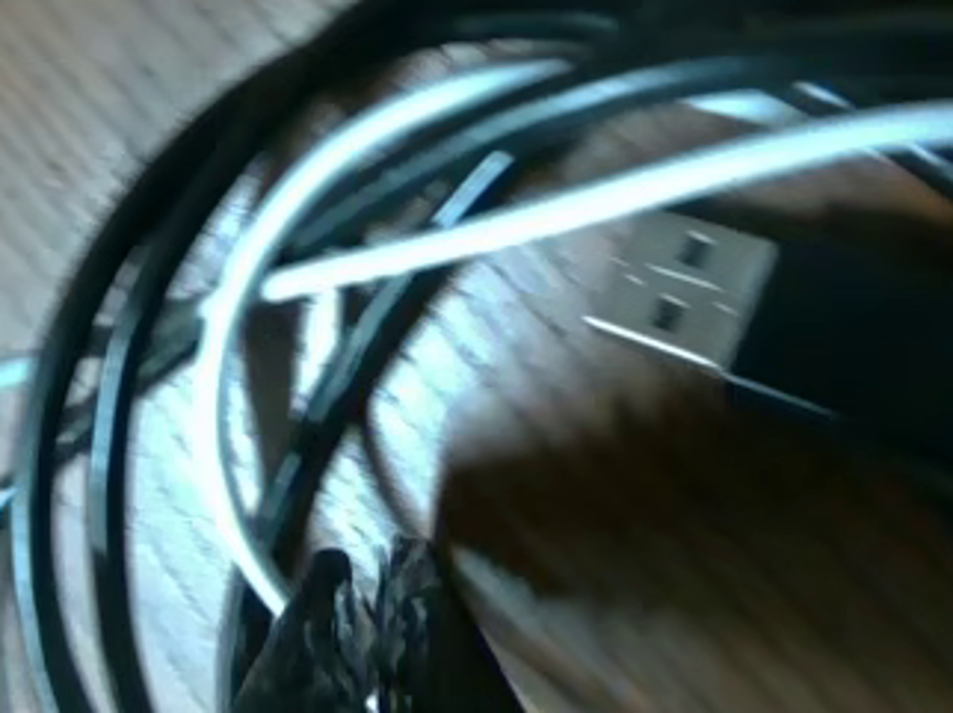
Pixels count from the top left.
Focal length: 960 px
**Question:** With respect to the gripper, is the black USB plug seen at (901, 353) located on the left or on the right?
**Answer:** Right

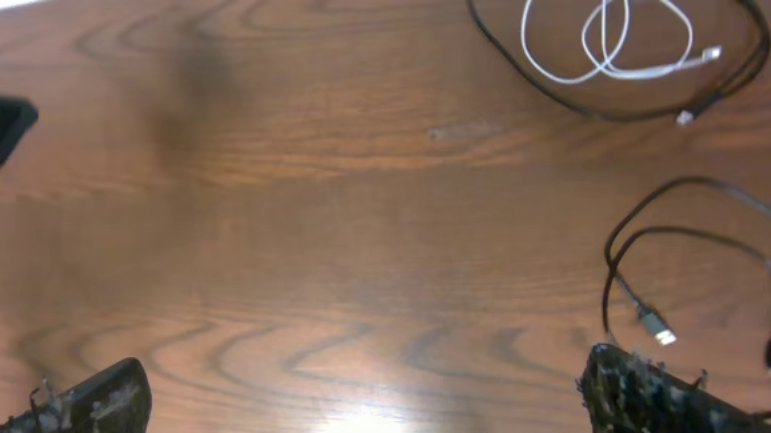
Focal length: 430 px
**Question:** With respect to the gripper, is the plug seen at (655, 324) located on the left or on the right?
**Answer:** Right

